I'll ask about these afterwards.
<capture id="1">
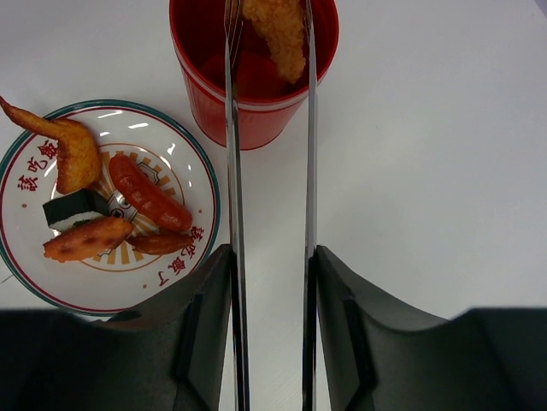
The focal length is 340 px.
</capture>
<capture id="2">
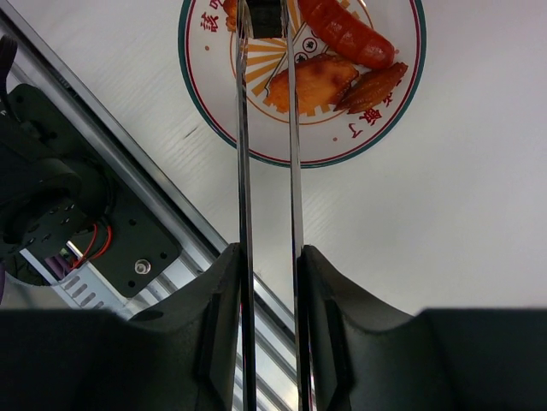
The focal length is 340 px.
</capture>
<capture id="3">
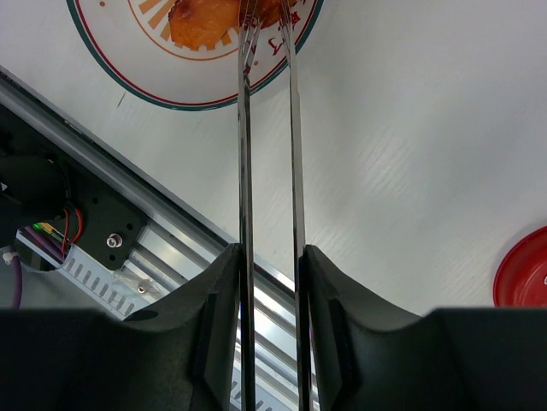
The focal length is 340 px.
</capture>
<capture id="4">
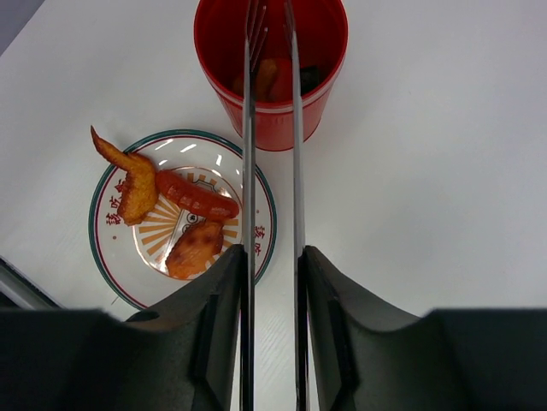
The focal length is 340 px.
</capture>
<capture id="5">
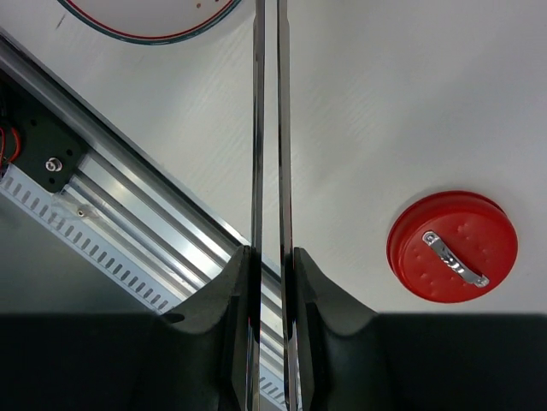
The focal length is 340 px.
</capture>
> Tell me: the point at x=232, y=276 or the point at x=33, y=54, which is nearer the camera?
point at x=232, y=276
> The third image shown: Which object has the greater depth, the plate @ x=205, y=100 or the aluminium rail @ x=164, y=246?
aluminium rail
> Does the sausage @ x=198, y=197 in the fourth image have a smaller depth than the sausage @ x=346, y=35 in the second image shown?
no
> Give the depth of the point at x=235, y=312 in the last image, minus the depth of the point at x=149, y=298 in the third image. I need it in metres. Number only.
-0.253
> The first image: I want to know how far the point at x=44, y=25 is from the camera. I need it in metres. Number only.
0.321
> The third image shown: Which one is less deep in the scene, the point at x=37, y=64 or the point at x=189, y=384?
point at x=189, y=384
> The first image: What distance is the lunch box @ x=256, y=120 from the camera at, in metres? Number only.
0.244
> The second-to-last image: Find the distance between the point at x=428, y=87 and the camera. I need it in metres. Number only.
0.372
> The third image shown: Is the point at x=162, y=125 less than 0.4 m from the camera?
yes
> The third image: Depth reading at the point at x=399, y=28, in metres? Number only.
0.231
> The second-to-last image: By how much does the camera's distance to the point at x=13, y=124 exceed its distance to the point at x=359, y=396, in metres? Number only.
0.322
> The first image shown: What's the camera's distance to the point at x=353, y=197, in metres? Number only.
0.370
